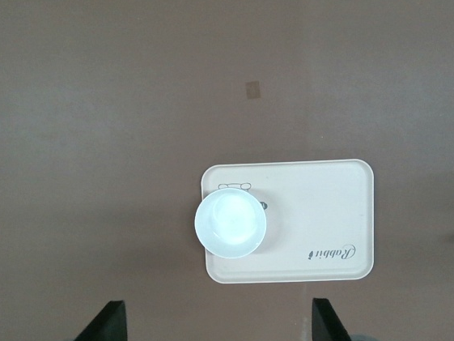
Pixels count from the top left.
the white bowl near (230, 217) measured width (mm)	118
